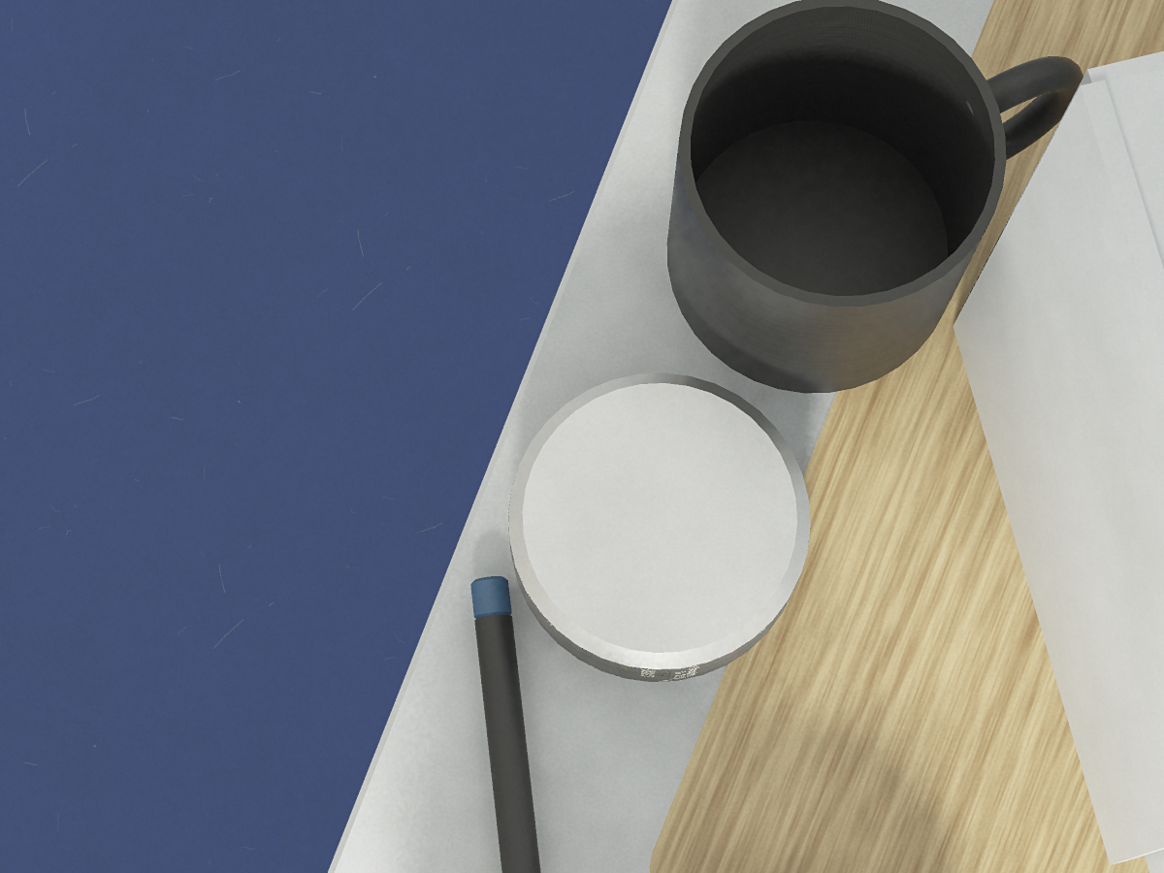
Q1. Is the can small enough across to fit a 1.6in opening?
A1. No

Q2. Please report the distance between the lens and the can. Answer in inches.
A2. 29.1in

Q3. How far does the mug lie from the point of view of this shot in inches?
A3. 31.3in

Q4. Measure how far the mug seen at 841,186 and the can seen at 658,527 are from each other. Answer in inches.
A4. 5.0in

